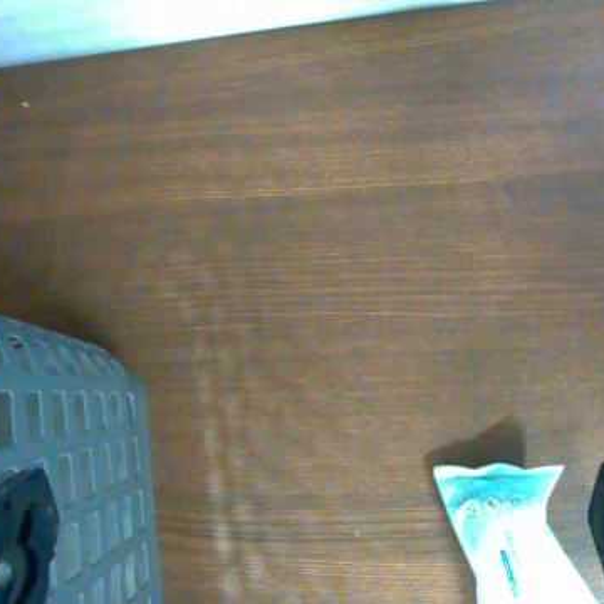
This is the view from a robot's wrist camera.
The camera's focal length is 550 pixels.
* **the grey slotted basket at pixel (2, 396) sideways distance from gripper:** left by 15.7 centimetres
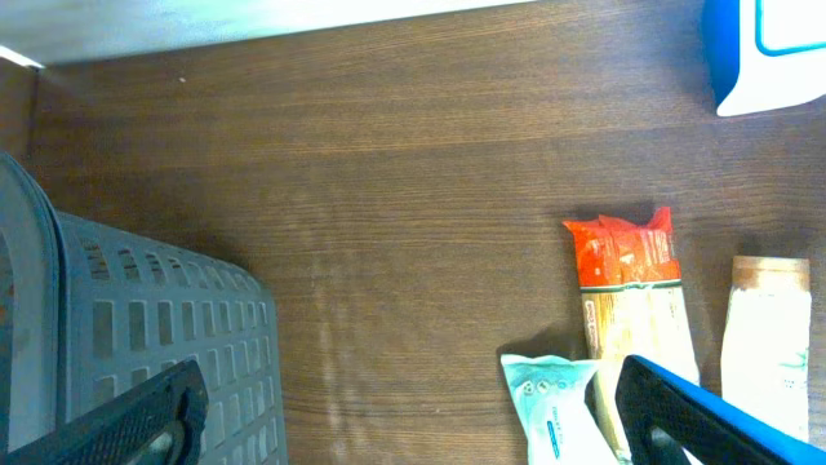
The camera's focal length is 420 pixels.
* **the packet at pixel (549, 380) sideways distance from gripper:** right by 11.8 centimetres
